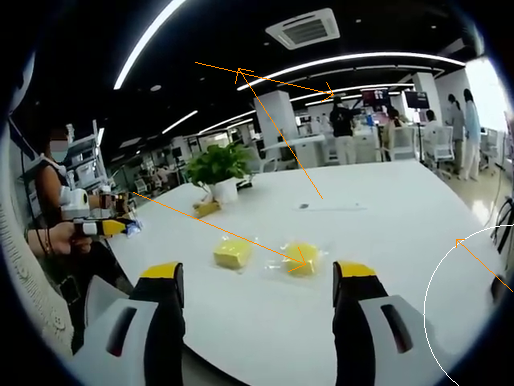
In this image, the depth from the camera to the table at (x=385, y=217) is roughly 41.4 centimeters.
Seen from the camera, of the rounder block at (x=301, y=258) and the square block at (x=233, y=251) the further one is the square block.
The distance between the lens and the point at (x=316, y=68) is 383.2 centimeters.
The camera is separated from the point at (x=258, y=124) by 566.0 centimeters.
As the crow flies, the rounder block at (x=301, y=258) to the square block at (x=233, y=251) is 18.1 centimeters.
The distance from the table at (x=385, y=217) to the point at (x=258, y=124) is 576.5 centimeters.
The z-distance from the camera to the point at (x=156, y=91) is 272.5 centimeters.
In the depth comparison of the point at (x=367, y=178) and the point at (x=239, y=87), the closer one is the point at (x=367, y=178).
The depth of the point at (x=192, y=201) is 113.3 centimeters.
